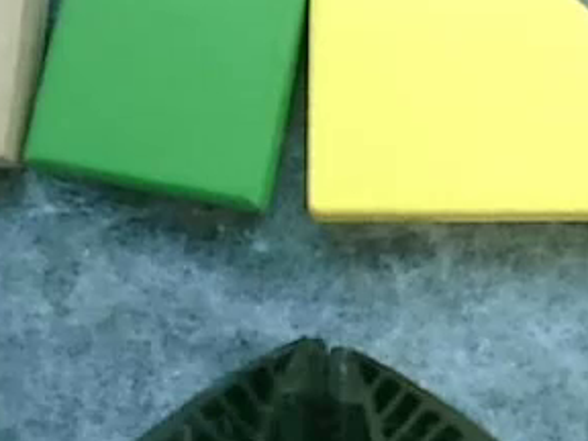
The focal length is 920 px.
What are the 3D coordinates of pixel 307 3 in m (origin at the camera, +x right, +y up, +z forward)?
(0.002, 0.032, 0.136)

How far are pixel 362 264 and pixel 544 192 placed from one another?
2.9 cm

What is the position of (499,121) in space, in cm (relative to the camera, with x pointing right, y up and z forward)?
(2.9, 1.4, 12.7)

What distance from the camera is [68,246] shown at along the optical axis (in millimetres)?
143

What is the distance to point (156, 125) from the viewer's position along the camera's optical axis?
134 mm

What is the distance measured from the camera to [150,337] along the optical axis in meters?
0.140

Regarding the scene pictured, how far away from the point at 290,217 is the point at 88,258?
0.031m

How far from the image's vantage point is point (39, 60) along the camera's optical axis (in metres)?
0.144

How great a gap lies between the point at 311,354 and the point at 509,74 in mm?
48

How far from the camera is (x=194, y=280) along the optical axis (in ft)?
0.460

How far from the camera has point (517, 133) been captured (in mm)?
127

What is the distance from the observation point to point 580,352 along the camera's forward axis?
13.3 cm

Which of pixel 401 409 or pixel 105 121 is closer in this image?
pixel 401 409

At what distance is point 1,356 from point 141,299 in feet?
0.072

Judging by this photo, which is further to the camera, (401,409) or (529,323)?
(529,323)

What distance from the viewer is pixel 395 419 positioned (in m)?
0.112

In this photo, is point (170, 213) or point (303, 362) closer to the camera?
point (303, 362)

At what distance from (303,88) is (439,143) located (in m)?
0.025

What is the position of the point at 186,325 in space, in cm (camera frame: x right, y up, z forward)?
(-1.6, -1.6, 14.0)

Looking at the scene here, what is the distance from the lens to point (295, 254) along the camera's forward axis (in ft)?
0.457
